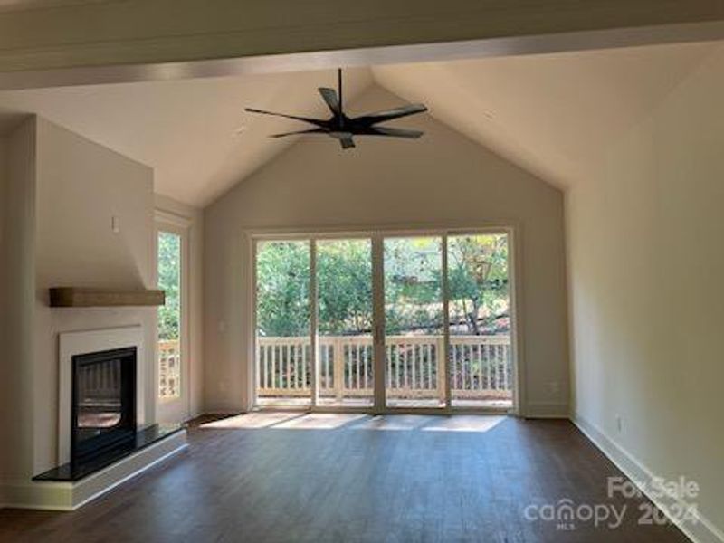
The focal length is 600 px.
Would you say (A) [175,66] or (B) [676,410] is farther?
(B) [676,410]

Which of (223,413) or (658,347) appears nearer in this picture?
(658,347)

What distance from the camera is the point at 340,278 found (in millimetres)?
7082

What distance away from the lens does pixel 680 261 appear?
10.8 feet

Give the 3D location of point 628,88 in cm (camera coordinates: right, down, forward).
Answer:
(158, -109, 354)

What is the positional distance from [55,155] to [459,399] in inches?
188

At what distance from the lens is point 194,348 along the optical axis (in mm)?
6910

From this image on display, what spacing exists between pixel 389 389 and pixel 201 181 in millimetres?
3155

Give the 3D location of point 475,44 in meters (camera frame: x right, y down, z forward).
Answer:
(0.46, -0.93, 2.44)

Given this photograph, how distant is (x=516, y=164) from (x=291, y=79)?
8.79ft

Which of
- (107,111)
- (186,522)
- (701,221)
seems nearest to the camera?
(701,221)

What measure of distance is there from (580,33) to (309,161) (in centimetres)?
492

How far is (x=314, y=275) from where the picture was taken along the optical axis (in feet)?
23.5

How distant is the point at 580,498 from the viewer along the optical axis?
3889mm

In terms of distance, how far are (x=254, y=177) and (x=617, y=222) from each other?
4.23 meters

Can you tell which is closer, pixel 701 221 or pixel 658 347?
pixel 701 221

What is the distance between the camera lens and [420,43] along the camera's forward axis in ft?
7.97

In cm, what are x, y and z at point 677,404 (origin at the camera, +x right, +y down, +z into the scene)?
(180, 76, 340)

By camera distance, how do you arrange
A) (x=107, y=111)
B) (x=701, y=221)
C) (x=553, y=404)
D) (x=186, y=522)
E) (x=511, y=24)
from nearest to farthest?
(x=511, y=24) → (x=701, y=221) → (x=186, y=522) → (x=107, y=111) → (x=553, y=404)

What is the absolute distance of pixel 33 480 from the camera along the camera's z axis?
12.8ft

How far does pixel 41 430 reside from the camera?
13.1ft

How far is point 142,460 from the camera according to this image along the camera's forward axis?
15.3ft

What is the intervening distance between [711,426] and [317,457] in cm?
301
